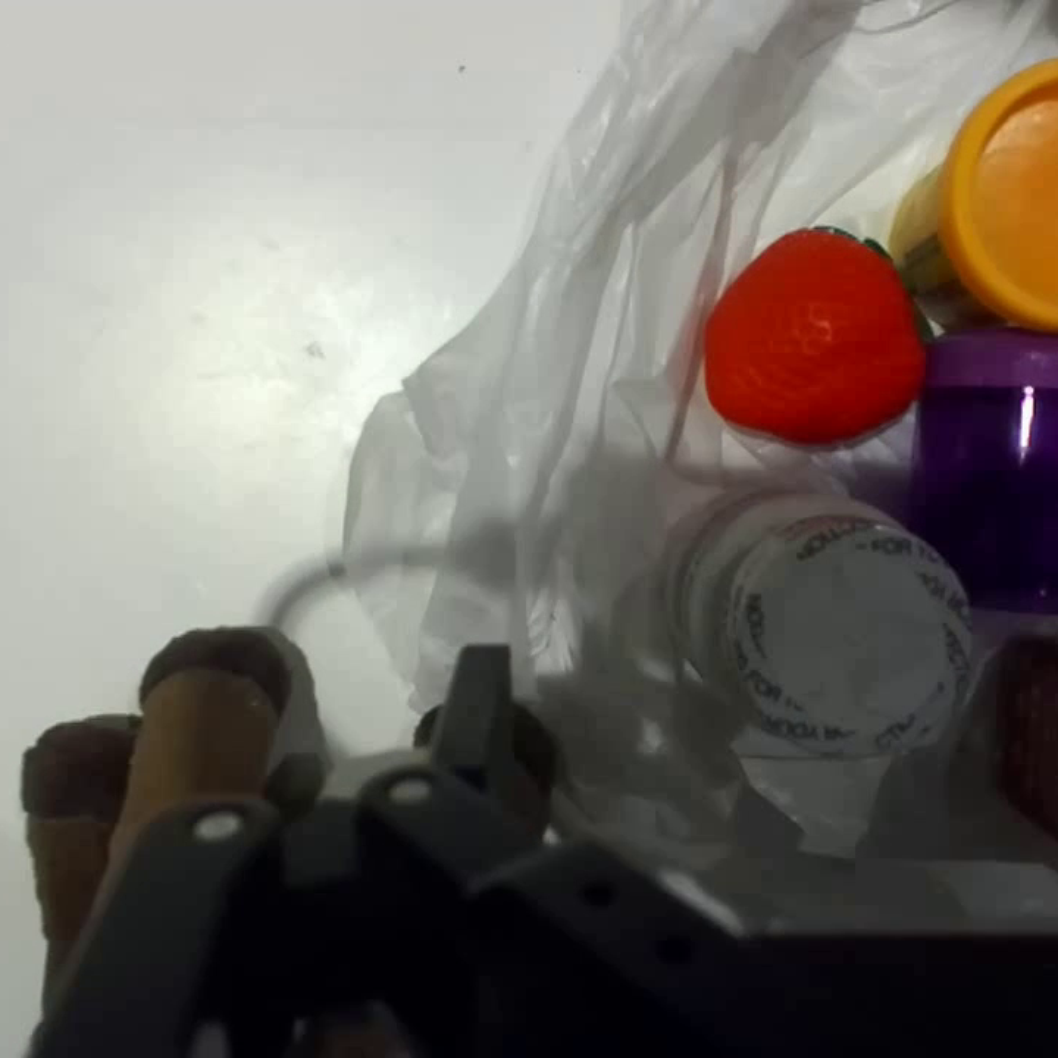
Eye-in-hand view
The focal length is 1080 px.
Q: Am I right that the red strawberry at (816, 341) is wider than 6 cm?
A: No.
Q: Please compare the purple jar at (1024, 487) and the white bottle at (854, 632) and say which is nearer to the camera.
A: The white bottle.
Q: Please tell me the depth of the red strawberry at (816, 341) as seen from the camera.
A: Around 21.7 cm.
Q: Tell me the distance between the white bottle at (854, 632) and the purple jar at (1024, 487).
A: Around 7.0 cm.
